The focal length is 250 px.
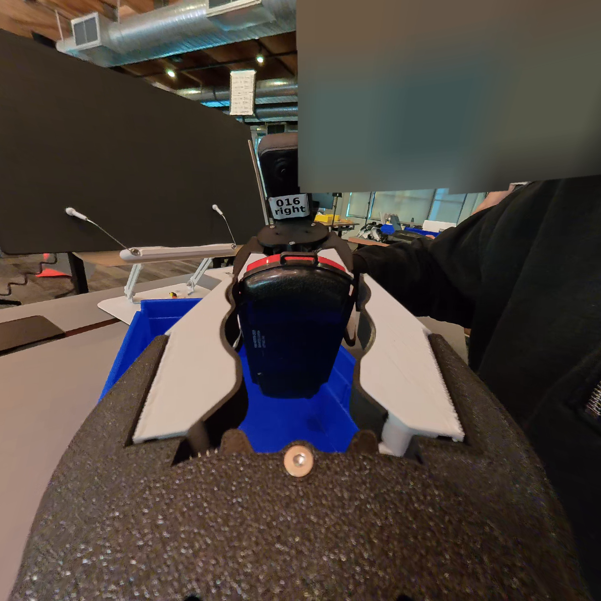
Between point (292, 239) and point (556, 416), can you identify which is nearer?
point (556, 416)

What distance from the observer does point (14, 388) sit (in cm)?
29.6

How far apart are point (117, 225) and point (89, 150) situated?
111mm

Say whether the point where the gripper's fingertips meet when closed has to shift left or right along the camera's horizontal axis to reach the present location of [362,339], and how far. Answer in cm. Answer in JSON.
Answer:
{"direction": "right", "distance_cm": 2.8}

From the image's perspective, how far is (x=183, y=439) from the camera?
6.0cm

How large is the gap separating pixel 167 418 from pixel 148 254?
423 millimetres

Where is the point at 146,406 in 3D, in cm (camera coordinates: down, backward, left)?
(2.8, -6.6, 4.1)

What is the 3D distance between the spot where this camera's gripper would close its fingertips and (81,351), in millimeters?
404

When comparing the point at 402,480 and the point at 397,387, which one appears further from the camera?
the point at 397,387

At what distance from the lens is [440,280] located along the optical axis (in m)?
0.378

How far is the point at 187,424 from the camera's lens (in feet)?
0.204

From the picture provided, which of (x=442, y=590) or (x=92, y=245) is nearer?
(x=442, y=590)

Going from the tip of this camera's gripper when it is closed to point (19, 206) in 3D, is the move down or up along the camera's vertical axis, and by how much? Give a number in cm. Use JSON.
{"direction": "up", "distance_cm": 10.4}

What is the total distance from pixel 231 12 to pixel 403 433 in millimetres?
3813

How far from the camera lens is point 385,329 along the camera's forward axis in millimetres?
94

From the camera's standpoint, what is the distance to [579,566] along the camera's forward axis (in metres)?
0.125

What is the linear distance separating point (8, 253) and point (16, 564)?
0.320 metres

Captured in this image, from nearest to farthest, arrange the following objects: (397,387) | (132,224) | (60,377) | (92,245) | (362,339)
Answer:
(397,387) → (362,339) → (60,377) → (92,245) → (132,224)

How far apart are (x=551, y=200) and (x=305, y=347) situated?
0.901ft

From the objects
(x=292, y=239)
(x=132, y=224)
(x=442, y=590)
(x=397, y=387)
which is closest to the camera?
(x=442, y=590)

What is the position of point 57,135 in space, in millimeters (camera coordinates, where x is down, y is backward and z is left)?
(-229, -351, 338)

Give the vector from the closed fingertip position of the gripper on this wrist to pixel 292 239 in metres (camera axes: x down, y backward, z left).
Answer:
(-0.045, -0.091, 0.007)

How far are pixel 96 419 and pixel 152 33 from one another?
4896 mm

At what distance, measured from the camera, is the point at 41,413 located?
10.72 inches

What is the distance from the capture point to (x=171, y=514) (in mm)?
44

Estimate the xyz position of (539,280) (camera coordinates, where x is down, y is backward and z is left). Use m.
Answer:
(-0.017, -0.215, -0.204)

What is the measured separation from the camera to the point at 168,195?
45.9cm
